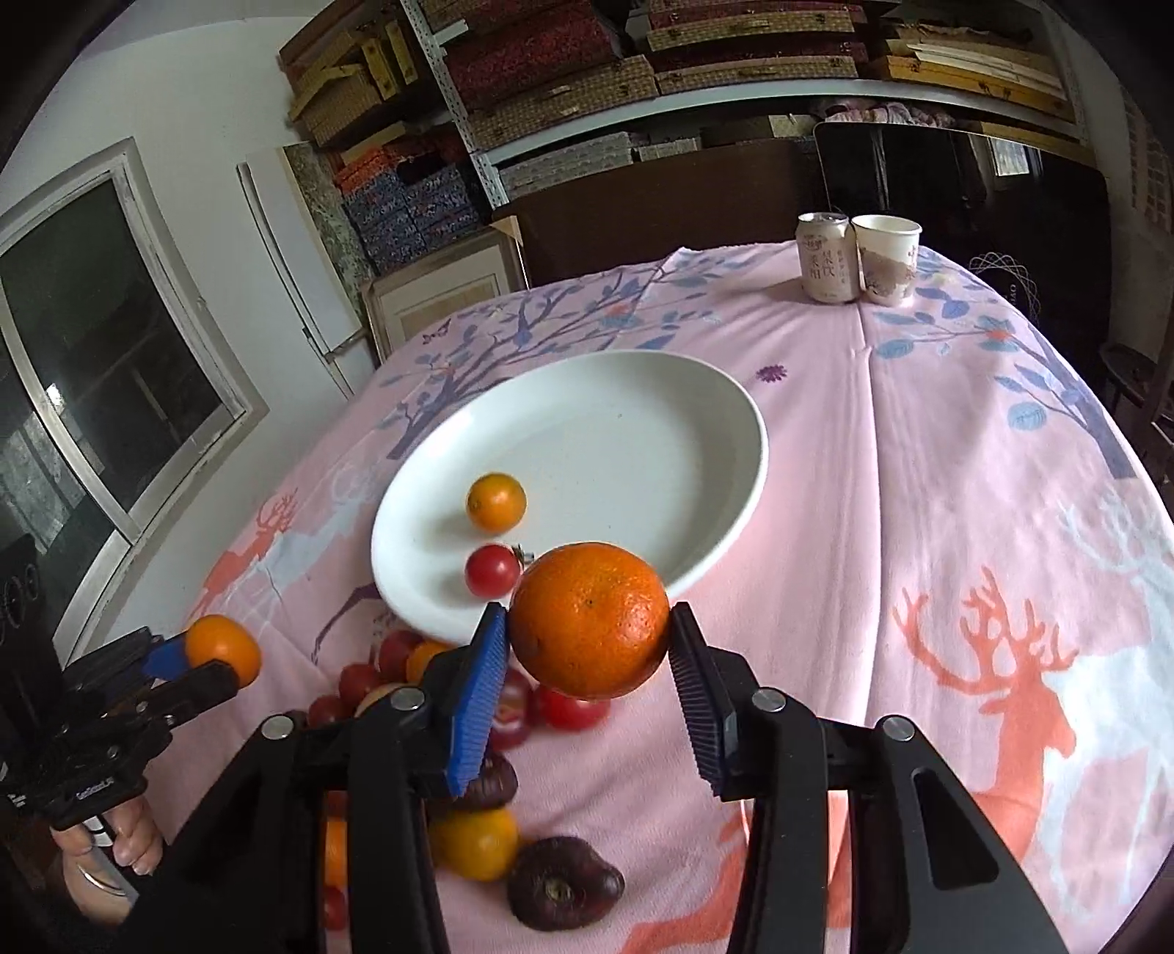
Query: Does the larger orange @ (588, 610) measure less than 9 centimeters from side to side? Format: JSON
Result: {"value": true}
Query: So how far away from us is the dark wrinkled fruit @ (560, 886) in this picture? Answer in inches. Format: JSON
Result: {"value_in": 4.6}
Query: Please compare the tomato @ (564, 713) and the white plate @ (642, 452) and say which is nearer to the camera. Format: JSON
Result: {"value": "tomato"}
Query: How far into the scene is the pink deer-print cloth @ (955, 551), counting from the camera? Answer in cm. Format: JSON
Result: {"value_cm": 17.0}
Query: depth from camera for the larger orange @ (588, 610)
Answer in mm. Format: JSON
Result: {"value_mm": 108}
